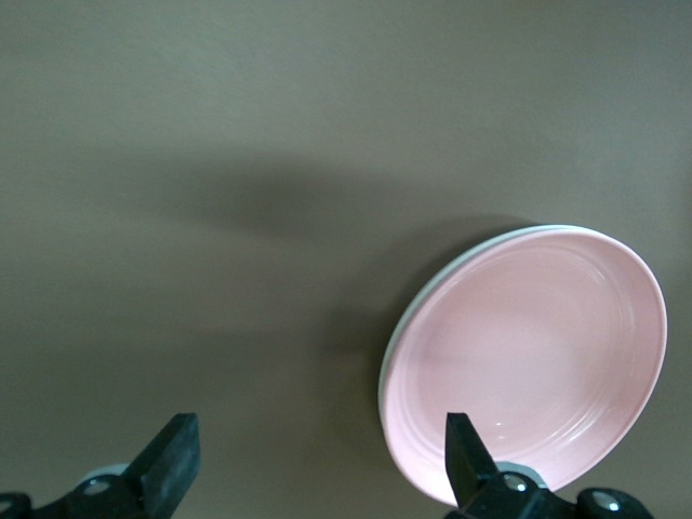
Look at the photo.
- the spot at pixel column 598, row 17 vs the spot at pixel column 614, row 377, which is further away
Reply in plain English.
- Farther: the spot at pixel column 614, row 377
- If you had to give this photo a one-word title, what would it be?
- Dishes
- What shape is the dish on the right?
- Round, with a raised rim
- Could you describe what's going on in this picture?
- A pale pink dish rests on top of another pale dish, whose rim peeks out along one side, on a plain grey-brown surface. Two black gripper fingers reach in from the bottom edge, and soft shadows spread across the left and middle of the view.
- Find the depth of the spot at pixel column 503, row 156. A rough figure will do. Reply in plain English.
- Looks like 24 cm.
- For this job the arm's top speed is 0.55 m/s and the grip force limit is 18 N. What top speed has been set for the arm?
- The arm's top speed is set to 0.55 m/s.
